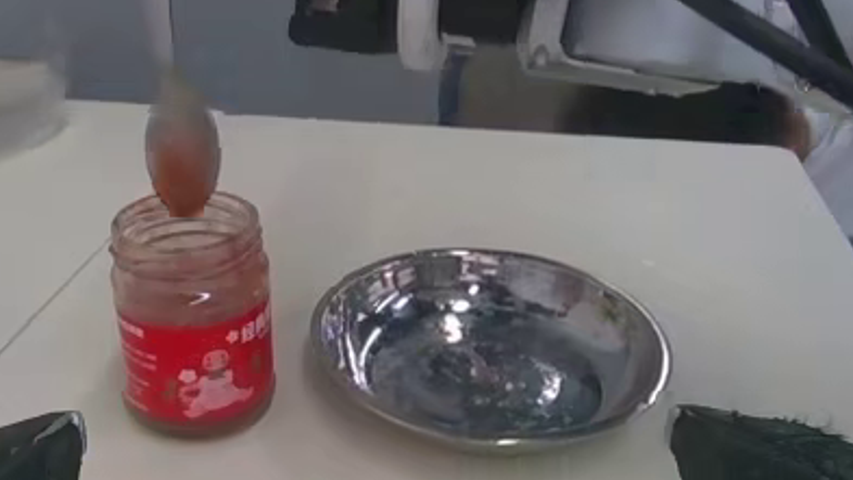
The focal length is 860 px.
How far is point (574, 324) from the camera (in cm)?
36.9
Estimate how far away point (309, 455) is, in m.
0.320
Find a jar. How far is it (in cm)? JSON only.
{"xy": [189, 279], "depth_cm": 28.9}
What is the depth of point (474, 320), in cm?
37.8
